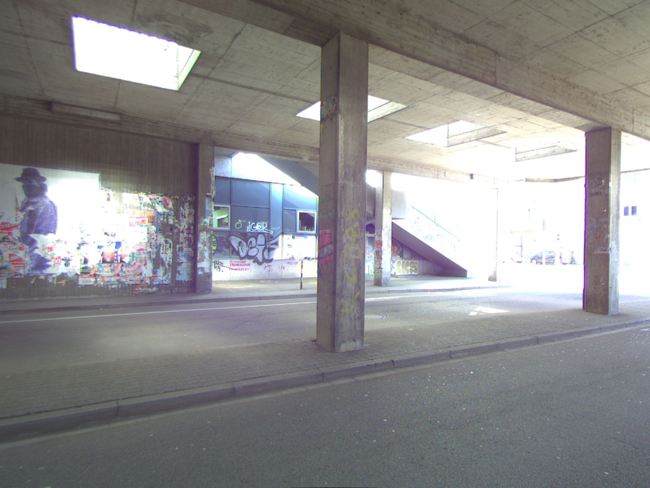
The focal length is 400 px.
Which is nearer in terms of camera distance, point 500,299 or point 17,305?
point 17,305

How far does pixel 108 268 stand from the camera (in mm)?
11319

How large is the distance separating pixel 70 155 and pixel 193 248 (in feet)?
13.0

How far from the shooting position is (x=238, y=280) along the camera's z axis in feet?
52.1

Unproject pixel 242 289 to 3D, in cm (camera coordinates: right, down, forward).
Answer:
(-264, 141, 1293)

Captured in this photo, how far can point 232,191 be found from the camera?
54.5 feet

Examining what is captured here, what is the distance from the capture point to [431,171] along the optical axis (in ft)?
56.5

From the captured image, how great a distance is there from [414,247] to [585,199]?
12122 mm

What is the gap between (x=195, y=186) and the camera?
486 inches

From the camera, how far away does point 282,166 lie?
51.6 feet

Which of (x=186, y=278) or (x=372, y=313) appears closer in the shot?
(x=372, y=313)

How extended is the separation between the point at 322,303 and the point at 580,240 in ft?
24.1

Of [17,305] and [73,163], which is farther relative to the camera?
[73,163]

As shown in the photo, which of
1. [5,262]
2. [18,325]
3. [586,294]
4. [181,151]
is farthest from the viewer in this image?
[181,151]

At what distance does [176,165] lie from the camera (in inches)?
480

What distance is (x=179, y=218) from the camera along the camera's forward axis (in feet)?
40.2

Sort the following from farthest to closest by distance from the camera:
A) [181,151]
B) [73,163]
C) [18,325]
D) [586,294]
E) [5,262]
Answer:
[181,151], [73,163], [5,262], [586,294], [18,325]

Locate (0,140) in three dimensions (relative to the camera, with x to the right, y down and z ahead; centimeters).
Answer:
(-803, -245, 1013)

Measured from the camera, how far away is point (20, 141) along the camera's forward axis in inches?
407

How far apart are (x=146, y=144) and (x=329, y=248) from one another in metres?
8.83

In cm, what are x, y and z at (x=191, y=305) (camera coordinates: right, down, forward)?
(-330, 146, 1000)

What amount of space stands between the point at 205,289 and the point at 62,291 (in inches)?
144

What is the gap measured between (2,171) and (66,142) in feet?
5.20
